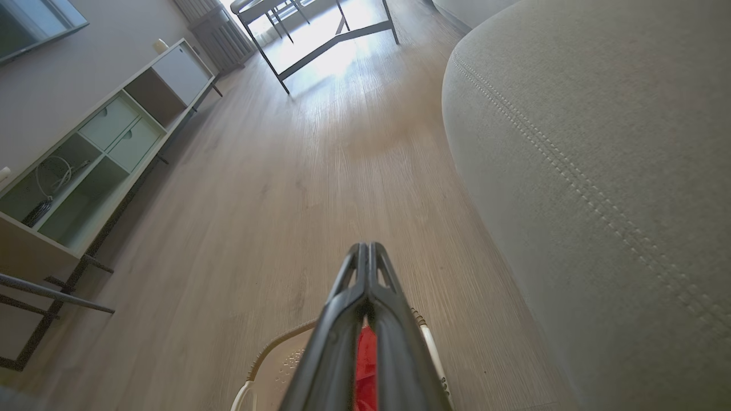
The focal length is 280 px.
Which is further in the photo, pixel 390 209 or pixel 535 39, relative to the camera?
pixel 390 209

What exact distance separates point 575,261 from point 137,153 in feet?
6.398

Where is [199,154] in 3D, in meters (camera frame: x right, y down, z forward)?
(-1.018, -0.311, 1.725)

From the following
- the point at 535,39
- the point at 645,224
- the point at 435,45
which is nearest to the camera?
the point at 645,224

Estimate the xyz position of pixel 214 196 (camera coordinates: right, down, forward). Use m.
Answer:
(-0.671, -0.036, 1.253)

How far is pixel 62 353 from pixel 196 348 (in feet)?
2.626

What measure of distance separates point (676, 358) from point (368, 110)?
3.578 feet

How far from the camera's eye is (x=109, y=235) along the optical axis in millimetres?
1561

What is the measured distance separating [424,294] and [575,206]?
14.66 inches

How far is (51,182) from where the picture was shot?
51.19 inches

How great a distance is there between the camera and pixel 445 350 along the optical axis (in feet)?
1.514

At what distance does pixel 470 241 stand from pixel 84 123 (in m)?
1.806

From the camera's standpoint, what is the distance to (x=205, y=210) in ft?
3.979

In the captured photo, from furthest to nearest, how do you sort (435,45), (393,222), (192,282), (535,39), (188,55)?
1. (188,55)
2. (435,45)
3. (192,282)
4. (393,222)
5. (535,39)

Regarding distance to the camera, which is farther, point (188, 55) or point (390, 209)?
point (188, 55)

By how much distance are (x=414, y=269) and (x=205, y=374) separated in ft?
1.802

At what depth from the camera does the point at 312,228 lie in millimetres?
813

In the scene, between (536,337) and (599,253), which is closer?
(599,253)

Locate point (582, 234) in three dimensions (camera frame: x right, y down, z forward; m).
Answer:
(0.161, 0.022, 0.205)

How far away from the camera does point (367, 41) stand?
5.490 ft

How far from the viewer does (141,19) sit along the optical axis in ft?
7.711

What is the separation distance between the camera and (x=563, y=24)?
0.934 feet

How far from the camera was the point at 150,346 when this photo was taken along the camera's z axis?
0.810 metres
